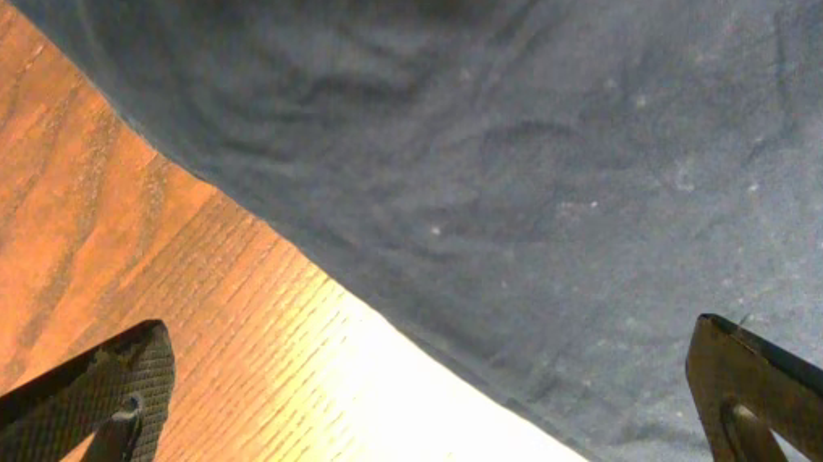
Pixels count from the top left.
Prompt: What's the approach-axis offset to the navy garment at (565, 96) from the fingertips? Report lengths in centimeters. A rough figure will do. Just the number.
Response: 10

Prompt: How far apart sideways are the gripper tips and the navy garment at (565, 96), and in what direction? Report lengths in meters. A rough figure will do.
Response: right by 0.05

